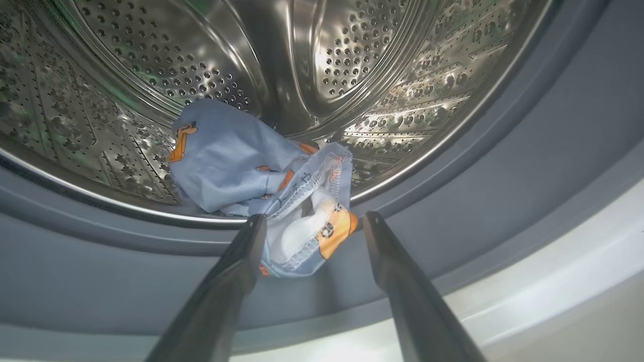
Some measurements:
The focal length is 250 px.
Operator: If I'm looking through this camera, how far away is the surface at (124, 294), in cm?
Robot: 11.3 centimeters
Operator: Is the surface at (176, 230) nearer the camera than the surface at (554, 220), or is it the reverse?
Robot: the surface at (554, 220)
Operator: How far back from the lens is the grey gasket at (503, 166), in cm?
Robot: 11.6 centimeters
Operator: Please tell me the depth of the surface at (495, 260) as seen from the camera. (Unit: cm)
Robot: 10.6 centimeters
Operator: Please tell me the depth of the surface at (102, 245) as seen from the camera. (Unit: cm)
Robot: 12.6 centimeters
